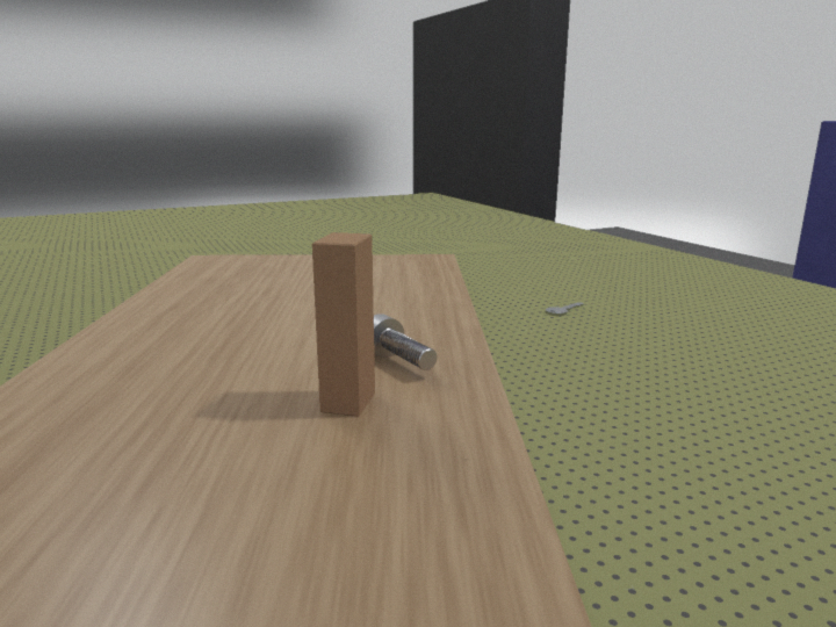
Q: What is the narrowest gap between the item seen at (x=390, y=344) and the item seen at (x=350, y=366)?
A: approximately 1.3 in
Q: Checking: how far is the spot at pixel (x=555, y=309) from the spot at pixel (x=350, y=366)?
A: approximately 10.9 in
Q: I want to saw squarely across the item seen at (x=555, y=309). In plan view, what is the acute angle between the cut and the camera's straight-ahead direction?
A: approximately 40°
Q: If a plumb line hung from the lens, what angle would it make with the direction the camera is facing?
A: approximately 72°
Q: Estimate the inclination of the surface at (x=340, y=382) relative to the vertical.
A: approximately 0°
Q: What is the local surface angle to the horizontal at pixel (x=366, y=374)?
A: approximately 90°
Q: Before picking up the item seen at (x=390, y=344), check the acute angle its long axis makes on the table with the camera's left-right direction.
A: approximately 56°
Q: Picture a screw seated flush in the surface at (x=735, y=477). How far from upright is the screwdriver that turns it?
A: approximately 0°
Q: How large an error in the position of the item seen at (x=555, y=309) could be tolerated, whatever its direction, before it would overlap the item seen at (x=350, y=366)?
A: approximately 9.1 in
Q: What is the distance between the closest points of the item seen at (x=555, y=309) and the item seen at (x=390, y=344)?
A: approximately 6.6 in
